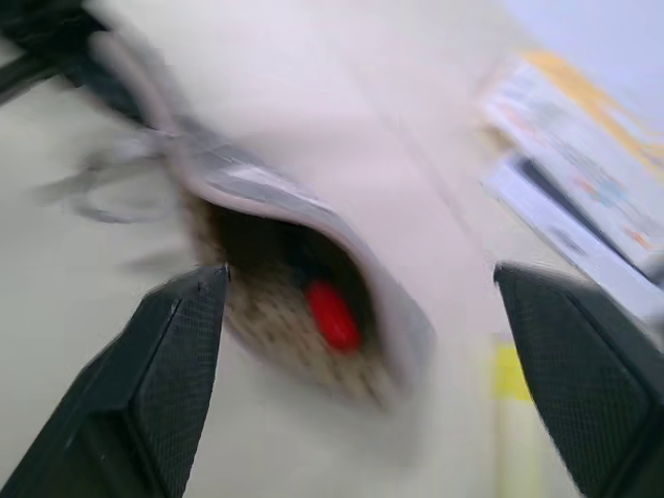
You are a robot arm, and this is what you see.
is point (655,243) further away than 20 centimetres from cam
Answer in JSON. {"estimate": true}
Which lies at a shorter distance from the camera: the red marker at (332,317) or point (538,303)? Answer in JSON. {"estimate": "point (538,303)"}
what depth is point (578,181) at
Report lengths in cm. Answer in JSON. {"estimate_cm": 35.0}
Which is more close to camera, point (545,409) or point (629,294)? Answer in JSON. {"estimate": "point (545,409)"}
